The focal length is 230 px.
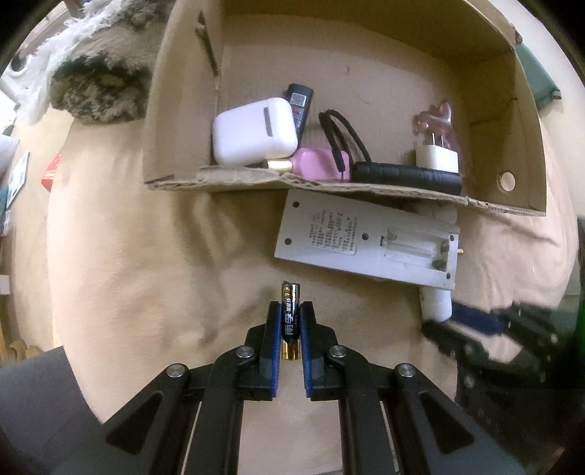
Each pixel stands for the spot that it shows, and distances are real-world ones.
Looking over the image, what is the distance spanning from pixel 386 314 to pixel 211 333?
0.393 feet

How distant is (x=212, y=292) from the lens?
131 mm

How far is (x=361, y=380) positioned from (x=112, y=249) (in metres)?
0.166

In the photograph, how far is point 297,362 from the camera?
13.3cm

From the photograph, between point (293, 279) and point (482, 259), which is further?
point (482, 259)

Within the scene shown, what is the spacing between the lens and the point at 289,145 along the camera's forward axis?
4.80 inches

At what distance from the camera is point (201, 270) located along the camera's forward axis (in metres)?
0.132

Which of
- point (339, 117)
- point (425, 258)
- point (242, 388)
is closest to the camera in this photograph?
point (242, 388)

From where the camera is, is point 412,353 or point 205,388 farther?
point 412,353

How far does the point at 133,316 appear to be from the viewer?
121 millimetres

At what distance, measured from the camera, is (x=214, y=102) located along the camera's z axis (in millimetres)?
130

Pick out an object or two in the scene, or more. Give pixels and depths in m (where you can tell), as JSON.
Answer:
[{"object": "black flashlight", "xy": [405, 177], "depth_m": 0.137}, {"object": "cardboard box", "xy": [526, 154]}, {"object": "furry rug", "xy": [98, 84]}, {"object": "white plug", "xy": [436, 155], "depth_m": 0.141}, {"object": "white earbud case", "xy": [254, 132], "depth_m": 0.119}]

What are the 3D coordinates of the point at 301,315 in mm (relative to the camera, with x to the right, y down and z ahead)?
(6, 32, 105)

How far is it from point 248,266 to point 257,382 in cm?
8.0

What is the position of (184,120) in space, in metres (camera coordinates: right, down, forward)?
(-0.042, -0.051, 0.072)

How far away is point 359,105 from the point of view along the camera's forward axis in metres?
0.149

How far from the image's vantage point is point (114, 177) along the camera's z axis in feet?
0.421
